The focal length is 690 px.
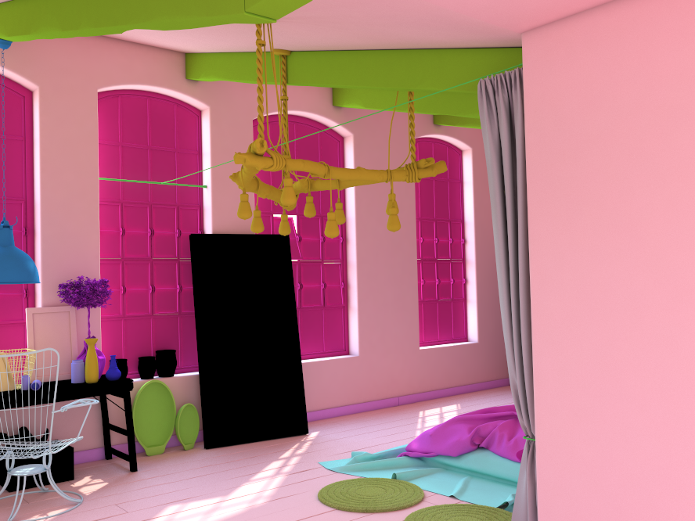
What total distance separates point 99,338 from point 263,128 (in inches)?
133

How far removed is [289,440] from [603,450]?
14.5 ft

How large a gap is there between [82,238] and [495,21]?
4.62 m

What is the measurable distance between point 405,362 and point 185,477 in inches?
159

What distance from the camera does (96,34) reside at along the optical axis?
410 cm

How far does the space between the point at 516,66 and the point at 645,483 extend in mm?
2221

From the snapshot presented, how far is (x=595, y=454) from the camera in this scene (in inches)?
132

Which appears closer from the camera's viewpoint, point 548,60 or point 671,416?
point 671,416

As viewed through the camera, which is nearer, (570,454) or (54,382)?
(570,454)

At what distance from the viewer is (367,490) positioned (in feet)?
17.5

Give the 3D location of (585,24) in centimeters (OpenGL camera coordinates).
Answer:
(116, 115, -341)

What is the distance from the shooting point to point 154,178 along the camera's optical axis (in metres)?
7.34

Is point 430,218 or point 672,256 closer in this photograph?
point 672,256

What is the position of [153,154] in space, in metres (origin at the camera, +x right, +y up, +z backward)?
(-2.06, 1.12, -7.34)

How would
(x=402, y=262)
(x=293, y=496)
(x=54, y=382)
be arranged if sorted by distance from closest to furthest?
(x=293, y=496) < (x=54, y=382) < (x=402, y=262)

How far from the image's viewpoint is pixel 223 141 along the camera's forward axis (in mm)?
7644

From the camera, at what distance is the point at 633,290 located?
10.5ft

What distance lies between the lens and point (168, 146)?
7.46m

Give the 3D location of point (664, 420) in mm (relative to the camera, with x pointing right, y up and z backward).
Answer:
(1410, -713, -3103)

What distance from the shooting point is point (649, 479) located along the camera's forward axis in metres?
3.15

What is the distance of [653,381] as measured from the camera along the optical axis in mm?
3140

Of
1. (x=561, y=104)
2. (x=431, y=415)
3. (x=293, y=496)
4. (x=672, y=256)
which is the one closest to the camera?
(x=672, y=256)

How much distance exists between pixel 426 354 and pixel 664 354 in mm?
6516
